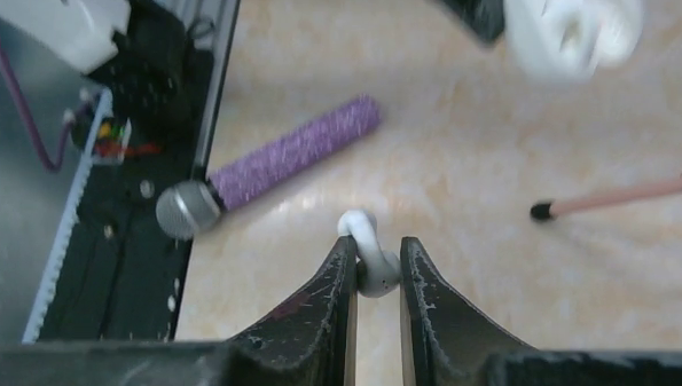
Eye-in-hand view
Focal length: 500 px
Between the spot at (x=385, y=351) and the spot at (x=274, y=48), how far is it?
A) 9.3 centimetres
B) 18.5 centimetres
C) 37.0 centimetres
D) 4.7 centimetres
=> C)
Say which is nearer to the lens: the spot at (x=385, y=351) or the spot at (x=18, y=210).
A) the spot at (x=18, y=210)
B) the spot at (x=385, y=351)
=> B)
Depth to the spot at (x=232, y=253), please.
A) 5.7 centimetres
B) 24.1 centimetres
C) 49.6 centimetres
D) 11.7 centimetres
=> C)
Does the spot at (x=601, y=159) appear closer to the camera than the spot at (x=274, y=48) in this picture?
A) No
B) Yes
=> B)
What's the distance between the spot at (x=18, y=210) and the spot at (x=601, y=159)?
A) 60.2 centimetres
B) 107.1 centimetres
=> A)
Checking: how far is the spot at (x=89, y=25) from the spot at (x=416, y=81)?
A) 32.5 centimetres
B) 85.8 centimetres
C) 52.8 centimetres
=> A)
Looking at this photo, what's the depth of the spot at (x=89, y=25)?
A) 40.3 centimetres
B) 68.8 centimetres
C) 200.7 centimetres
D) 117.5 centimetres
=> A)
